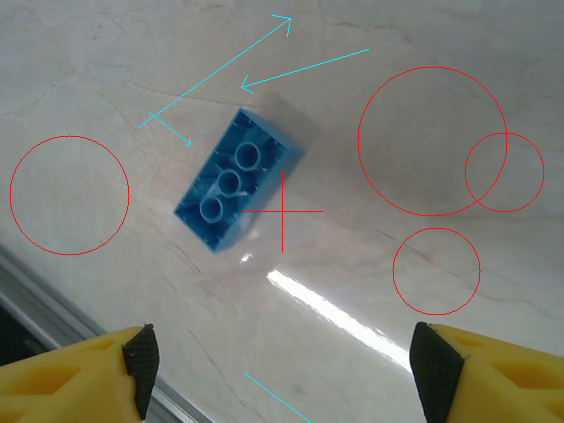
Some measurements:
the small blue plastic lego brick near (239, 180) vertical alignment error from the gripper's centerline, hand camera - Up 1.4 cm
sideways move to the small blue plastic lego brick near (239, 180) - Left 2.0 cm
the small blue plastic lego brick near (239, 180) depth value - 16.2 cm
